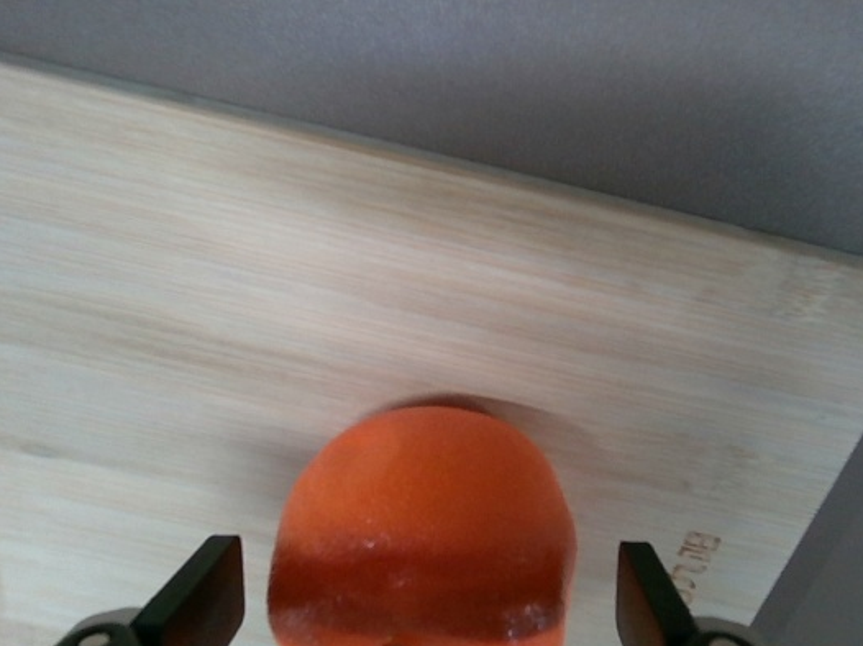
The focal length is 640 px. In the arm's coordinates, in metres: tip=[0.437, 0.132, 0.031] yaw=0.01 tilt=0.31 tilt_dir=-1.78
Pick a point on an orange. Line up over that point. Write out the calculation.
Orange: pixel (424, 556)
Going straight down, the gripper lands at: (431, 575)
Error right in the image ≈ 0.003 m
Error up in the image ≈ 0.030 m
Image right, in the arm's axes = (cos(yaw), sin(yaw)) = (cos(0.01), sin(0.01)) = (1.000, 0.010)
Image up, in the arm's axes = (-sin(yaw), cos(yaw)) = (-0.010, 1.000)
Move = error right × image right + error up × image up = 0.003 × (1.000, 0.010) + 0.030 × (-0.010, 1.000) = (0.003, 0.030) m
Target = tip + move = (0.437, 0.132) + (0.003, 0.030) = (0.440, 0.162) m
Length of the move = √(0.003² + 0.030²) = 0.030 m
Lined up to begin with (within 0.02 m)? 0.030 ≥ 0.02, so no
